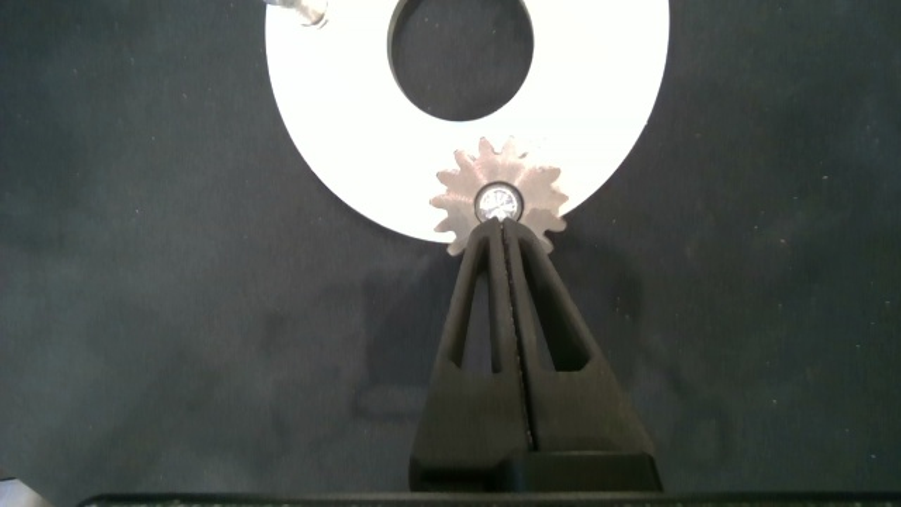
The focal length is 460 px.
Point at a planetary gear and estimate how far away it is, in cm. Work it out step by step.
Position in the image: (499, 206)
Endpoints: (434, 197), (562, 193)
Apparent span = sqrt((562 - 434)^2 + (197 - 193)^2) = 128 px
Real span ≈ 3.9 cm
Distance = focal length * real span / apparent span = 460 * 3.9 / 128 = 14.0 cm
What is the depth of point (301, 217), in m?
0.181
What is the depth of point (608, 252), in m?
0.171
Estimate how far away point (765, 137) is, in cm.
15.7
